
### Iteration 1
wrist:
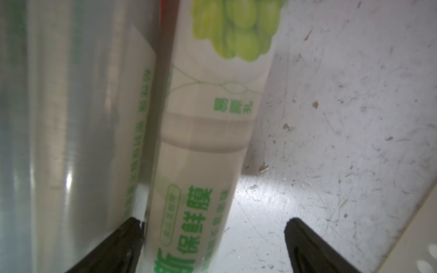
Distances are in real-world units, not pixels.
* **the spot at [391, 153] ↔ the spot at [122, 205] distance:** 19.1 centimeters
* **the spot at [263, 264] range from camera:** 14.4 centimeters

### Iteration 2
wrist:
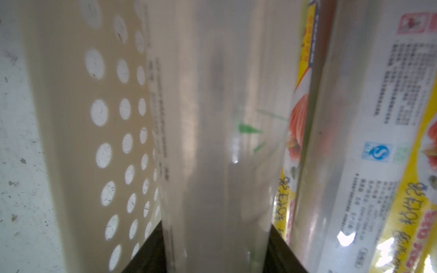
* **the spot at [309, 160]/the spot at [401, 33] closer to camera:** the spot at [401, 33]
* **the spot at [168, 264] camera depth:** 7.3 centimeters

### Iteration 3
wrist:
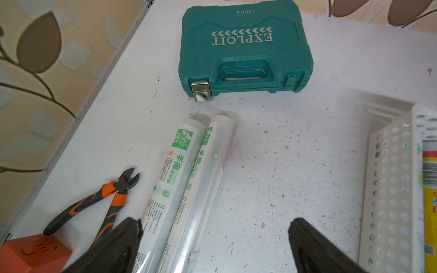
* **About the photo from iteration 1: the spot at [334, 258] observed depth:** 6.5 centimeters
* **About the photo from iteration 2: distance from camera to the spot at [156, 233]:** 7.7 centimeters
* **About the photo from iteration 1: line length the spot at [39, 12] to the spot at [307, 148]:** 15.1 centimeters
